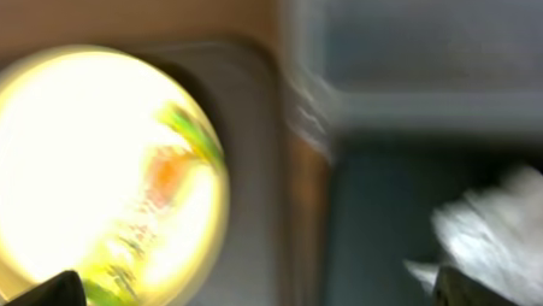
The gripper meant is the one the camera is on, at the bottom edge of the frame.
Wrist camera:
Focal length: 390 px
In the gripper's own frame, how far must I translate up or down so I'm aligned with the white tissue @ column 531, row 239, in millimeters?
68 millimeters down.

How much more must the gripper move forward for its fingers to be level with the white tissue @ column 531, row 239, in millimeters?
120 millimeters.

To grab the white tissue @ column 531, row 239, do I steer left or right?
Right.

